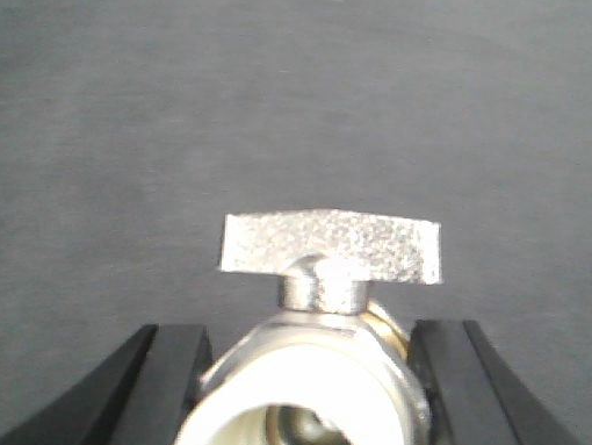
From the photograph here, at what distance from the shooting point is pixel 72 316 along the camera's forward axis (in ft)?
1.358

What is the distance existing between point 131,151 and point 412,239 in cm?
45.3

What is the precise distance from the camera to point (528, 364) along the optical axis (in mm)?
385

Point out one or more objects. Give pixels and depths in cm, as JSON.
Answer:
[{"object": "valve", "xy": [308, 395], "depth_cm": 9.5}, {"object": "belt", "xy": [313, 81], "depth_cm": 63.0}]

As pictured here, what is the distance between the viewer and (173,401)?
0.095 meters

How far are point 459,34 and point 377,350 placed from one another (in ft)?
2.253

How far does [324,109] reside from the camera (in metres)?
0.593

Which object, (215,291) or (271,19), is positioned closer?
(215,291)

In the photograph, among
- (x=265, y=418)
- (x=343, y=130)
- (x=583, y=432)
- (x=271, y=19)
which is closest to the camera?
(x=265, y=418)

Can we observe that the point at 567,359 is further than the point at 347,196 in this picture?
No

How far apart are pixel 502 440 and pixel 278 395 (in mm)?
34

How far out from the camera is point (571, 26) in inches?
28.91

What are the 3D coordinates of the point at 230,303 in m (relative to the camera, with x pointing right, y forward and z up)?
(-0.048, 0.421, -0.059)

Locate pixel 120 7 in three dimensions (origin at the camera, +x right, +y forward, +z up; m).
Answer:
(-0.233, 0.756, 0.285)

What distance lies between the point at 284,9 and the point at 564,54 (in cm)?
35.3

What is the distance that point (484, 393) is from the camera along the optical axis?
0.094 metres

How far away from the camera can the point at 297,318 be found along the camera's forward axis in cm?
11.3

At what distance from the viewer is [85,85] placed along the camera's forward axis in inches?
24.58
